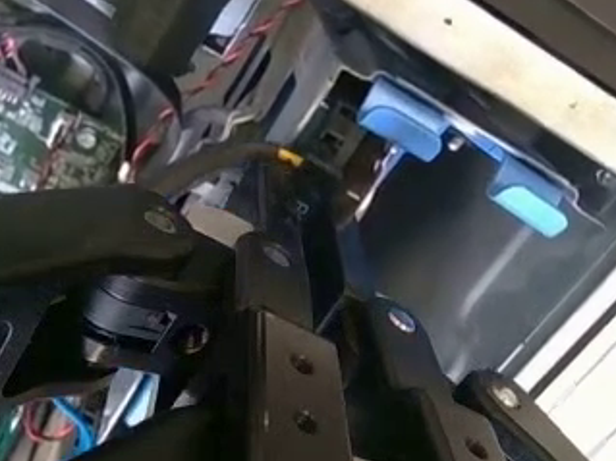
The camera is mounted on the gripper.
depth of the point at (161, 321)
Along the camera's viewing axis, the point at (161, 321) is 10.8 centimeters out.
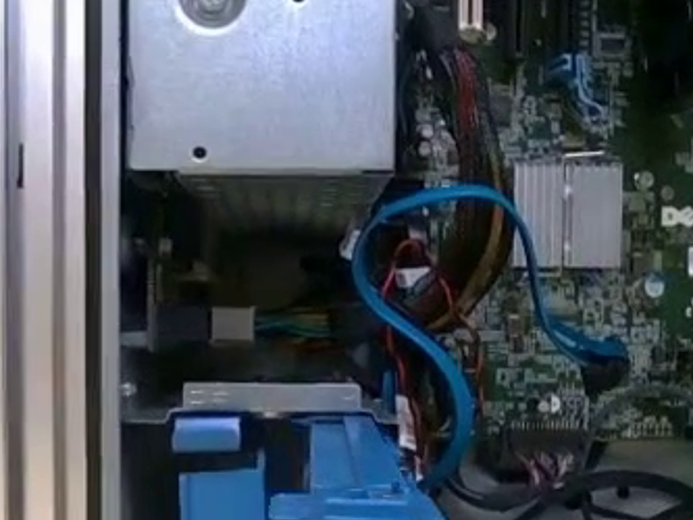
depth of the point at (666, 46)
Along the camera's viewing axis, the point at (666, 46) is 31.8 centimeters out.
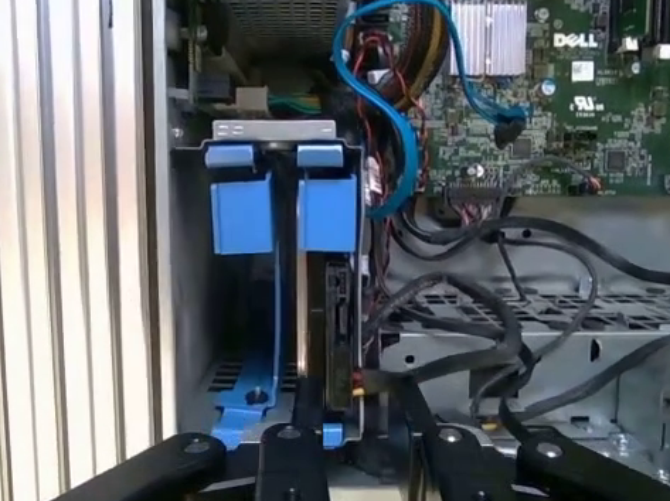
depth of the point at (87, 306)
Along the camera's viewing axis, the point at (87, 306) is 35.2 centimeters out.
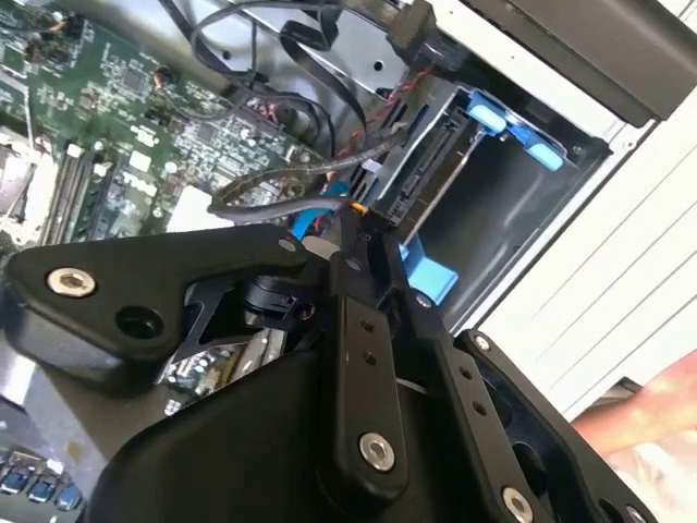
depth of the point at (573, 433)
Along the camera's viewing axis, the point at (573, 433) is 9.7 centimeters out.
